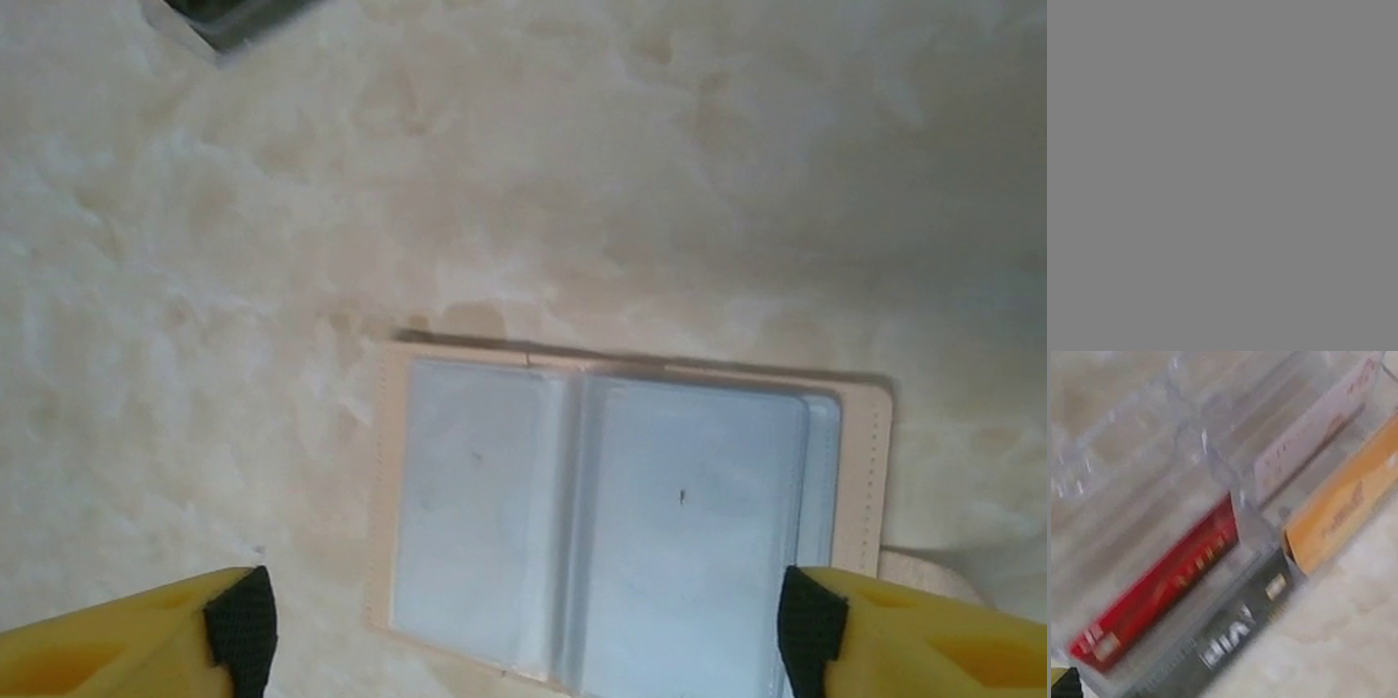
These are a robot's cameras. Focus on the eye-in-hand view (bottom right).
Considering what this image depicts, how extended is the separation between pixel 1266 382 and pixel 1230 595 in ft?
0.476

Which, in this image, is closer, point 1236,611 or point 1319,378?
point 1236,611

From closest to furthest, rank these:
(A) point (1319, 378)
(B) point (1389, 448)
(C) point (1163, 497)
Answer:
(B) point (1389, 448), (C) point (1163, 497), (A) point (1319, 378)

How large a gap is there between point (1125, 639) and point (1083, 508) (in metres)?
0.092

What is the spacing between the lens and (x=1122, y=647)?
23.7 cm

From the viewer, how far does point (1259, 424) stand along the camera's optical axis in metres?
0.321

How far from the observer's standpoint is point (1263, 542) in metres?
0.264

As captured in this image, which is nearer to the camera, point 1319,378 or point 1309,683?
point 1309,683

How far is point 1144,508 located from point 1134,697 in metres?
0.105

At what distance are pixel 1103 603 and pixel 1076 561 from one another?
26 mm

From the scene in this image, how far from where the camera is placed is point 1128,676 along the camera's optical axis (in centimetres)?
23.8

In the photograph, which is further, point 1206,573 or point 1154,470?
point 1154,470

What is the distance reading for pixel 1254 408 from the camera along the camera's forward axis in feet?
1.061

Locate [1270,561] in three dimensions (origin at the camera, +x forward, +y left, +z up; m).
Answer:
(0.247, -0.020, -0.015)

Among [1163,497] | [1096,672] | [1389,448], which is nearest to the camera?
[1096,672]

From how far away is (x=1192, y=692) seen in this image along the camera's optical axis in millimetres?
260

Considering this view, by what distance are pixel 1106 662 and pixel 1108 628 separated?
19mm

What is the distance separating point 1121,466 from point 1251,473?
10.0cm

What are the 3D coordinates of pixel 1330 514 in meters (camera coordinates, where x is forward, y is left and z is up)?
(0.266, -0.050, 0.005)

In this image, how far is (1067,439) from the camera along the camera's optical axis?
312mm

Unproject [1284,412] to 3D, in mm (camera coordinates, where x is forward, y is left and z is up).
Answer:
(324, -34, 64)

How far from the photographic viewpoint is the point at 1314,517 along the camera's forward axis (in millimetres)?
255

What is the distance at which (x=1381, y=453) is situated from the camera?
27.4 cm
